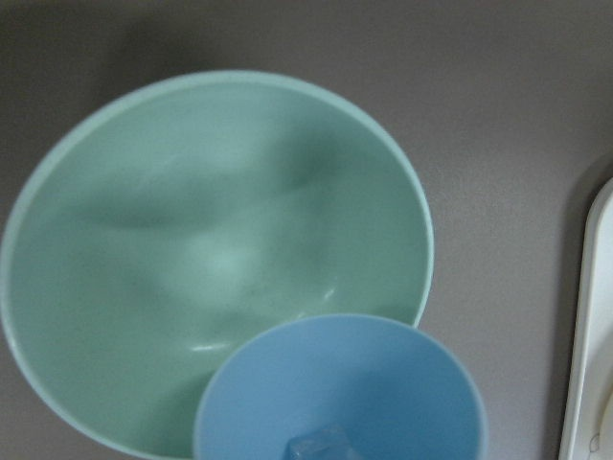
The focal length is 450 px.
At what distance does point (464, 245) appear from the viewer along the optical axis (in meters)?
0.24

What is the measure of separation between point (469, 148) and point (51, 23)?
0.613 feet

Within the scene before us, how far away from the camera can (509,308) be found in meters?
0.26

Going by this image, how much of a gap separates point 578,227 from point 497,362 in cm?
9.2

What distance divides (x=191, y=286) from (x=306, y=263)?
0.172 feet

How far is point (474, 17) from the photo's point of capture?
8.03 inches

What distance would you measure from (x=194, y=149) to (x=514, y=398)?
0.25m

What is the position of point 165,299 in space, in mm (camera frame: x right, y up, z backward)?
(-61, -29, -192)

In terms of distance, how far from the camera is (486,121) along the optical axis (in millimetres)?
220

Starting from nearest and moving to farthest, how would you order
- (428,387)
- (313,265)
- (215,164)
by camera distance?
(428,387) → (215,164) → (313,265)

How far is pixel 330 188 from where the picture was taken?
19.5cm

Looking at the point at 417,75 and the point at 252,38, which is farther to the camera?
the point at 417,75

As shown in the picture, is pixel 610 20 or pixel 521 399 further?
pixel 521 399

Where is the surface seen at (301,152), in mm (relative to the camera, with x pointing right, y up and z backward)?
(-2, 33, -186)

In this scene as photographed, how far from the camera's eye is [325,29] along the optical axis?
0.19 meters

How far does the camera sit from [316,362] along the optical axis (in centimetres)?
16.2

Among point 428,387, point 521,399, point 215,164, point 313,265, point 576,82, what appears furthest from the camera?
point 521,399

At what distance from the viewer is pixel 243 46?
17.9 centimetres

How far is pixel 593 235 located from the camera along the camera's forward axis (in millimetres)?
258

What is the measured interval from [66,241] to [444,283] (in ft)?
0.60

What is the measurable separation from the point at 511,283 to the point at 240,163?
0.558 ft

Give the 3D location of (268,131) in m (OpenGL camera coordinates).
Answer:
(-0.015, 0.040, -0.178)

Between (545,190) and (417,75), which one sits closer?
(417,75)
